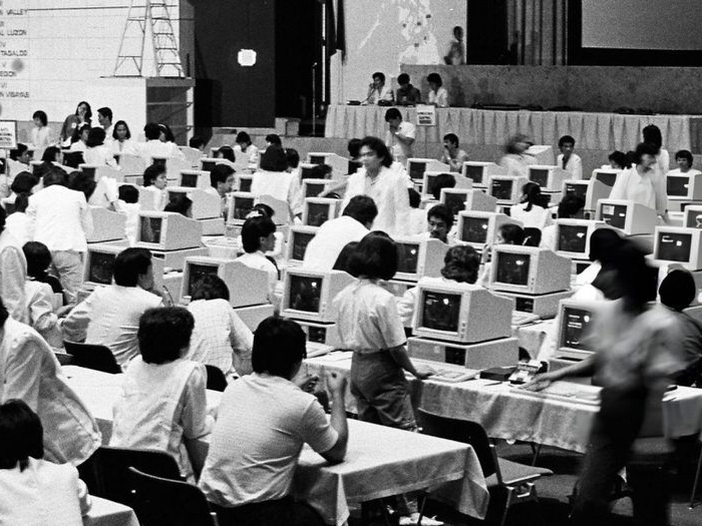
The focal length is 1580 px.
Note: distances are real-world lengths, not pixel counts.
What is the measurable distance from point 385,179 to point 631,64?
10.2 meters

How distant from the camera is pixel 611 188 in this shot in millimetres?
13888

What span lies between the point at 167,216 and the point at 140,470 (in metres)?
6.14

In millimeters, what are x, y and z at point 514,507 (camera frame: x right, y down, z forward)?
(792, 1182, 7651)

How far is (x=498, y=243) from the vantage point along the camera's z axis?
407 inches

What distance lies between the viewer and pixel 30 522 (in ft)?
15.7

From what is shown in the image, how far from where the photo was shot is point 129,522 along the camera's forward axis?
5.26 metres

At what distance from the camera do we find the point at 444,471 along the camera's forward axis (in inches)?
237

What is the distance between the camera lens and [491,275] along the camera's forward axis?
929 centimetres

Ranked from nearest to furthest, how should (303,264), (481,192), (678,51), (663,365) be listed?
(663,365)
(303,264)
(481,192)
(678,51)

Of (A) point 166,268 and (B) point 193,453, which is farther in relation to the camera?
(A) point 166,268

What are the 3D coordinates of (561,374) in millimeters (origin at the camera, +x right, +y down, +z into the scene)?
(757, 402, 5684)

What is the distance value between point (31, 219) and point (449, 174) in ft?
12.7

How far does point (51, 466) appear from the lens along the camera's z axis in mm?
4909

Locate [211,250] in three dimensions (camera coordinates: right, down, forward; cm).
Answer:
(-103, -9, 1179)

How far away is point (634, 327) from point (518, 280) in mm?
3845

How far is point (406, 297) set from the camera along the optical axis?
821 centimetres

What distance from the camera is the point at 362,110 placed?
20831 millimetres

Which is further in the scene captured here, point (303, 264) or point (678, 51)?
point (678, 51)

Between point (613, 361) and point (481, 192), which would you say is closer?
point (613, 361)

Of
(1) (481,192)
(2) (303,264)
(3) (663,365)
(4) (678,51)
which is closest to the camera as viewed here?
(3) (663,365)

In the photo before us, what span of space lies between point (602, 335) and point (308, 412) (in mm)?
1067

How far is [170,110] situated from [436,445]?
1819cm
